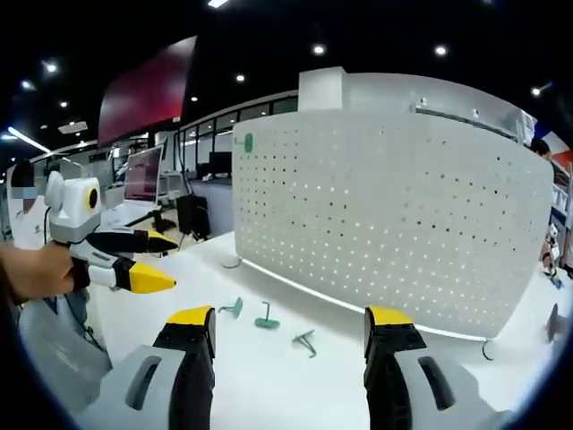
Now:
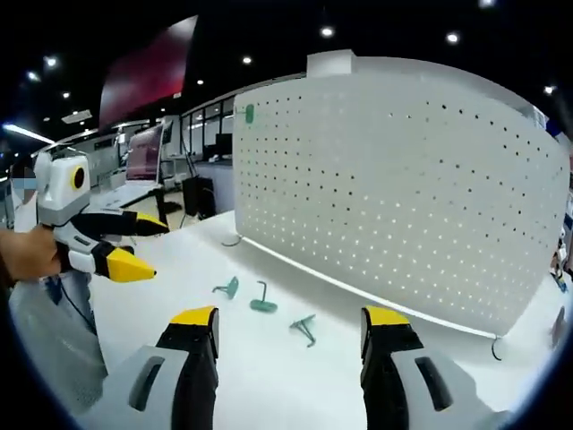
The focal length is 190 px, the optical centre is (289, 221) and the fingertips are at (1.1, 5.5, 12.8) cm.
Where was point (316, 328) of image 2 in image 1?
[317, 342]
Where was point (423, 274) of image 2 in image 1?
[410, 290]
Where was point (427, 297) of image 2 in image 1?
[416, 309]
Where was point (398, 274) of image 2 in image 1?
[388, 291]
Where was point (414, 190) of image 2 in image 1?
[401, 215]
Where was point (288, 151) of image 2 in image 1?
[285, 180]
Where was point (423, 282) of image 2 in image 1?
[411, 297]
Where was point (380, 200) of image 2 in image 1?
[371, 226]
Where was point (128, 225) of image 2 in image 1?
[141, 243]
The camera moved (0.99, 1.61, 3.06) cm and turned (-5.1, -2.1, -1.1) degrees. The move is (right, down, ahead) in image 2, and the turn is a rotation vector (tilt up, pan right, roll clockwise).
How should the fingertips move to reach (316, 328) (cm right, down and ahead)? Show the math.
Match in image 1: (317, 342)
Lens distortion: too large to triangulate
Depth ≈ 25.0 cm
Right of the camera ≈ 4.1 cm
Down from the camera ≈ 16.1 cm
From the fingertips = (right, down, depth) - fingertips = (4.1, 16.1, 25.0) - (1.1, 5.5, 12.8) = (3.0, 10.6, 12.2) cm
Between the fingers? no
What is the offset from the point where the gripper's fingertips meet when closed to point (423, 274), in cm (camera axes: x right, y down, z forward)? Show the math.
Match in image 1: (410, 290)
Lens distortion: too large to triangulate
Depth ≈ 23.4 cm
Right of the camera ≈ 20.9 cm
Down from the camera ≈ 8.3 cm
From the fingertips = (right, down, depth) - fingertips = (20.9, 8.3, 23.4) - (1.1, 5.5, 12.8) = (19.8, 2.8, 10.6) cm
Between the fingers? no
